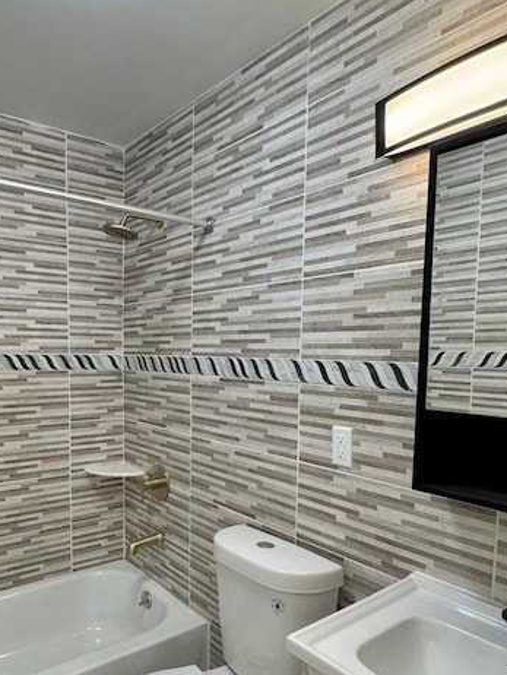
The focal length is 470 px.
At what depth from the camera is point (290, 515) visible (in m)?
1.48

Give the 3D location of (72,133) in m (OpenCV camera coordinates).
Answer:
(-0.83, -0.89, 2.19)

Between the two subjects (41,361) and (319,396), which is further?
(41,361)

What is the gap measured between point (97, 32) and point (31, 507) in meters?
1.84

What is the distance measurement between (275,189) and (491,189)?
666 mm

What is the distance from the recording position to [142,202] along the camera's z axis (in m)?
2.24

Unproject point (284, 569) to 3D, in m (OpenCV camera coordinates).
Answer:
(0.08, 0.65, 1.26)

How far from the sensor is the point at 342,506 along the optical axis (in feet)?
4.41

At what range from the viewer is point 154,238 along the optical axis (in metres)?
2.14

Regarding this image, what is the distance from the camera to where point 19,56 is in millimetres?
1639

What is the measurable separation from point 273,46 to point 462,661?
5.73 ft

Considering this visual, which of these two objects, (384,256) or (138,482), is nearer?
(384,256)

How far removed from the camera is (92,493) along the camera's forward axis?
219 centimetres

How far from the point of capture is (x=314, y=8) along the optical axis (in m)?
1.48

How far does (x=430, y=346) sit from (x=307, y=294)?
16.8 inches

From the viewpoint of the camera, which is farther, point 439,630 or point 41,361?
point 41,361

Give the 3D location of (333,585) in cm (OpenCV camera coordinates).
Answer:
(22, 70, 127)

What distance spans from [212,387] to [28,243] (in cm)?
105

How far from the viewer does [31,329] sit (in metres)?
2.03

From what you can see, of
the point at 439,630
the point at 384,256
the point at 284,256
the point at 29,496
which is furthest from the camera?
the point at 29,496

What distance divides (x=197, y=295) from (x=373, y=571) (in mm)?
1153

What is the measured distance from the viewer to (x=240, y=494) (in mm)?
1648

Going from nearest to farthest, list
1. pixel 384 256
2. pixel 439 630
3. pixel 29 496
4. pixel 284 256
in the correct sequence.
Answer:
pixel 439 630
pixel 384 256
pixel 284 256
pixel 29 496
